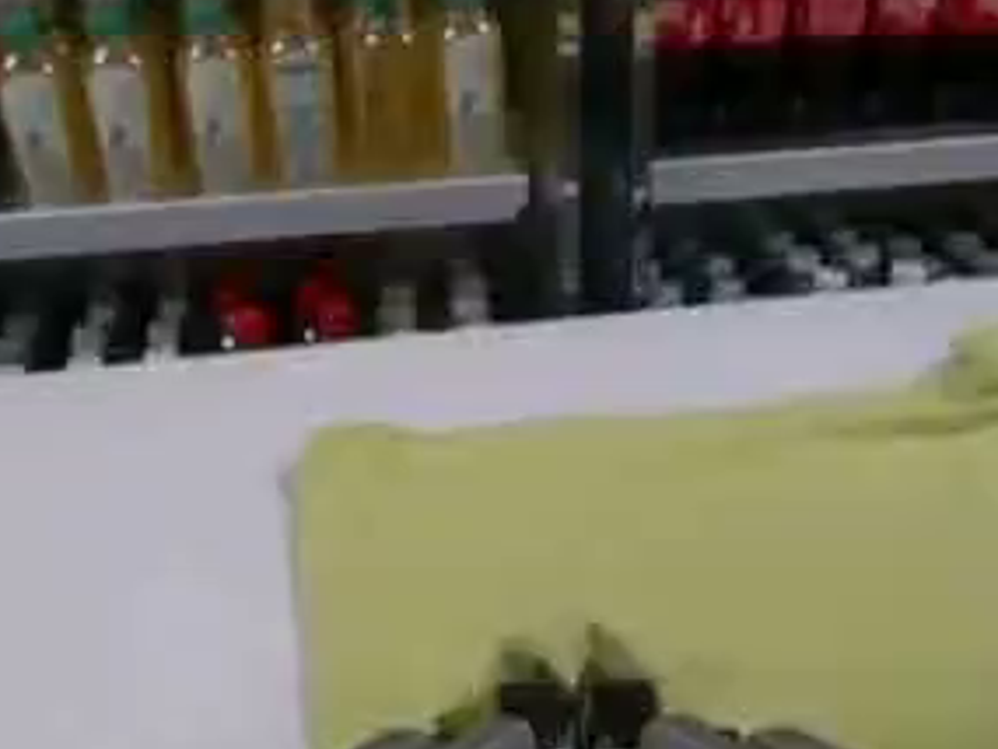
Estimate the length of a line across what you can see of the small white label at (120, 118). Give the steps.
Real size ~ 10.6 cm
Opposite edges: (117, 67), (126, 196)
Size in pixels = sqrt((126 - 117)**2 + (196 - 67)**2) = 129 px
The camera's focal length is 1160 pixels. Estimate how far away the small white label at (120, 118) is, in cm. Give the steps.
Distance from the camera = focal length * real size / size in pixels = 1160 * 10.6 / 129 = 95.3 cm
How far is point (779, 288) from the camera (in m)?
1.179
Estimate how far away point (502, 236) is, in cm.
119.2
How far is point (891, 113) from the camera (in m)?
1.094
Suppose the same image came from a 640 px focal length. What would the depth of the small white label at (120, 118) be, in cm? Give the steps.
Distance from the camera = focal length * real size / size in pixels = 640 * 10.6 / 129 = 52.6 cm
